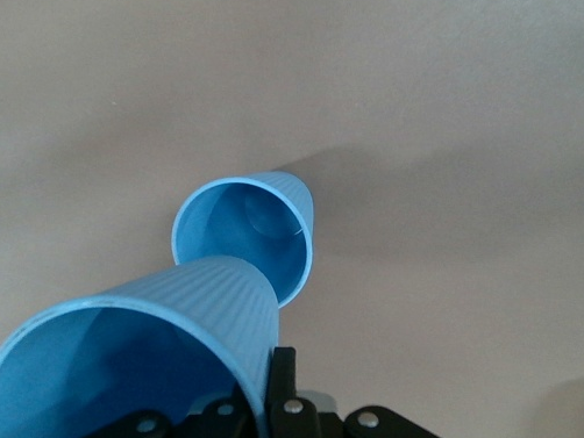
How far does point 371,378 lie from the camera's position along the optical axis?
1.254ft

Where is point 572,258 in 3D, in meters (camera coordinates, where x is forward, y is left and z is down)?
(0.325, -0.206, 0.029)

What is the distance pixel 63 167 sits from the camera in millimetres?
378

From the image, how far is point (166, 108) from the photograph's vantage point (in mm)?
348

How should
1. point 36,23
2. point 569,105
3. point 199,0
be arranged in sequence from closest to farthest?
point 569,105 → point 199,0 → point 36,23

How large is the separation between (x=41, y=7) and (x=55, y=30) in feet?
0.06

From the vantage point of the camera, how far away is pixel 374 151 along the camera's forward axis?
0.33 m

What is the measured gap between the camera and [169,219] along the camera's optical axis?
37.5cm

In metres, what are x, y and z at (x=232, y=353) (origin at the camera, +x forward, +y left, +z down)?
(0.119, 0.016, 0.035)

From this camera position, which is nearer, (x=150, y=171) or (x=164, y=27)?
(x=164, y=27)

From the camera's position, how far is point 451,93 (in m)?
0.31

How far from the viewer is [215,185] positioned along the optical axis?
11.38 inches

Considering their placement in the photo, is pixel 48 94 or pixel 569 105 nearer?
pixel 569 105

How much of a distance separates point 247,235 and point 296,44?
0.471ft

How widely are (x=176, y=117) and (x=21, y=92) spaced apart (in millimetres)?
134

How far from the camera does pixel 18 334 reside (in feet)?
0.43

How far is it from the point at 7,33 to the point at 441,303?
0.40m

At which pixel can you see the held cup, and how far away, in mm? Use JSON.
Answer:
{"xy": [128, 374], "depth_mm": 185}
